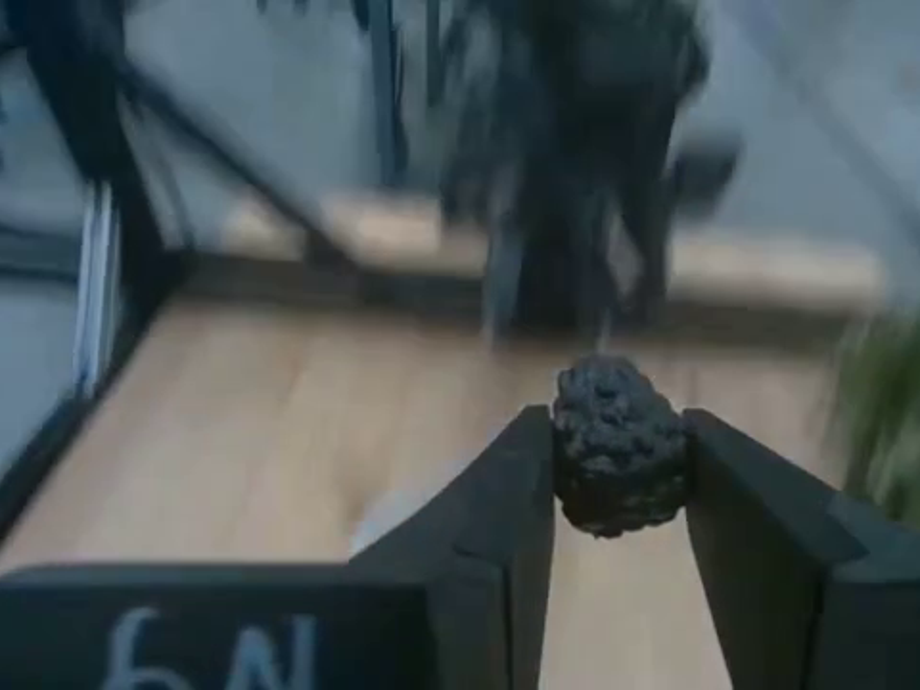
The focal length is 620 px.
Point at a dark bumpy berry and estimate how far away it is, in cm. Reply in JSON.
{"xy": [618, 424], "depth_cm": 9.6}
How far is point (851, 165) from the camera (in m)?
2.724
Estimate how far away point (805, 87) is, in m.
3.333
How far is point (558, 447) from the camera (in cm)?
9.7
